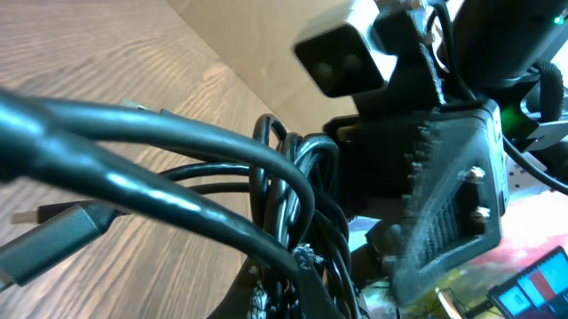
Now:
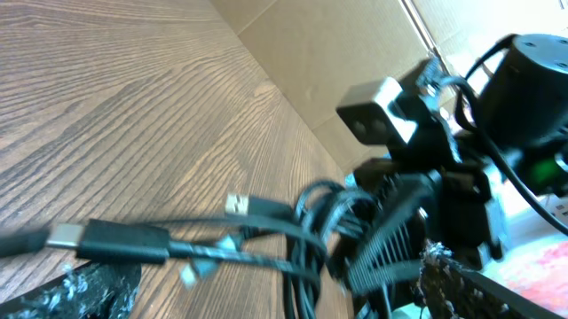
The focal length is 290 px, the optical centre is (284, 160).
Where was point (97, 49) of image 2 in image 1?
out of view
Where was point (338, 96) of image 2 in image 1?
[295, 71]
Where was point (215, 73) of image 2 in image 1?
[152, 57]
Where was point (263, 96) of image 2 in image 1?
[213, 79]
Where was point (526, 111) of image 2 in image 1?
moved
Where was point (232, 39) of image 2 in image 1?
[173, 18]
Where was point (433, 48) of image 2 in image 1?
hidden
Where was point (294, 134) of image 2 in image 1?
[252, 116]
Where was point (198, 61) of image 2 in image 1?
[129, 45]
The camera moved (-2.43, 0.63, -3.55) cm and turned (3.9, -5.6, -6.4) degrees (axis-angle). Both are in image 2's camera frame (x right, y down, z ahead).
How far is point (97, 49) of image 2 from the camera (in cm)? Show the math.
In image 1: out of view, so can't triangulate
Depth by eye ~ 32.2 cm
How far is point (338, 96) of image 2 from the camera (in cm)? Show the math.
In image 1: (295, 71)
Lens distortion: small
Without the rotation = (295, 71) rotated by (-3.9, 5.6, 6.4) degrees = (332, 95)
Disparity in x = 332 - 338 = -6 px, too small to triangulate
Depth by eye ~ 90.7 cm
